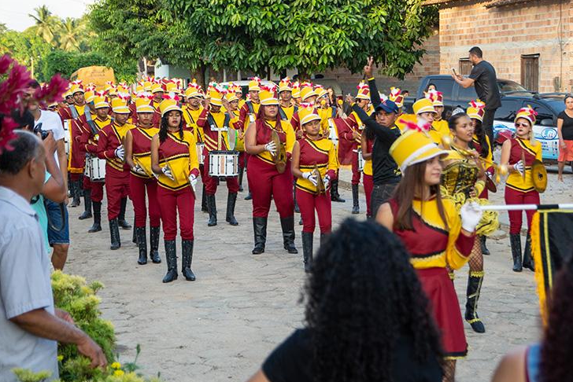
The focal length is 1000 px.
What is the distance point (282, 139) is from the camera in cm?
1297

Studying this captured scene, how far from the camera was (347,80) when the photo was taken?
131 ft

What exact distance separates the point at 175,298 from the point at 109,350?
14.2 ft

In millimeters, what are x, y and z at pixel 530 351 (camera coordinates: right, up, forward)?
(696, -458, 2859)

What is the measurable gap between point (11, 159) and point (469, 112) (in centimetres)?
846

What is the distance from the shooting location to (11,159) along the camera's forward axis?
434 centimetres

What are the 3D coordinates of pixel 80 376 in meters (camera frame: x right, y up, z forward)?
(-1.00, -0.91, 4.87)

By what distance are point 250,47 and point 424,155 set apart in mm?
26607

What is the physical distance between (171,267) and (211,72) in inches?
1439

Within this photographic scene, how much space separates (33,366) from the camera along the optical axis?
4.33m

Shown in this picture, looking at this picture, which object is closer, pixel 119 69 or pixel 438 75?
pixel 438 75

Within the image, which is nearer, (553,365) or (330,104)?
(553,365)

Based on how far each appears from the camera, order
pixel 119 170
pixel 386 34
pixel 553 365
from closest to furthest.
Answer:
pixel 553 365 < pixel 119 170 < pixel 386 34

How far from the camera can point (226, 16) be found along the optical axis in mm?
30217

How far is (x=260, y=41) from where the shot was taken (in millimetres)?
31190

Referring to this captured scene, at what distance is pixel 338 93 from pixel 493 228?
30.3m

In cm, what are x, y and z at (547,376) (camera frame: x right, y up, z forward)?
(71, -50, 273)

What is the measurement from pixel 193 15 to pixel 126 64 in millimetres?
27179

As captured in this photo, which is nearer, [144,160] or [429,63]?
[144,160]

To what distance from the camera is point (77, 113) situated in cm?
1798

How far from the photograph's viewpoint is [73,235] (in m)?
15.1

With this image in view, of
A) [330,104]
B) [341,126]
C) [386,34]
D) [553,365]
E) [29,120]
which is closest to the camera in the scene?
[553,365]

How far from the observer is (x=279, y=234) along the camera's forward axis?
14616 millimetres
